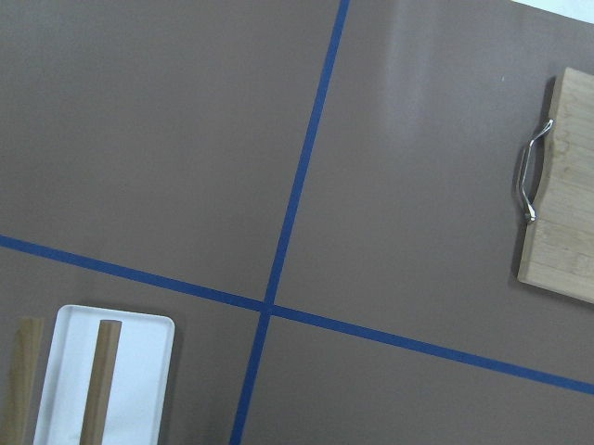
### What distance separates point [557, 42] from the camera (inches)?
Its depth is about 19.0 inches.

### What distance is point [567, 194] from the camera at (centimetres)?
About 44.0 centimetres from the camera.

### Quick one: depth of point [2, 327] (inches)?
Its depth is about 15.7 inches.

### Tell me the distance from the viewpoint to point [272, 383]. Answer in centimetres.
About 40.8 centimetres.

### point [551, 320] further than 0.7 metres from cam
no

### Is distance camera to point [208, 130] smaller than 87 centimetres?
yes

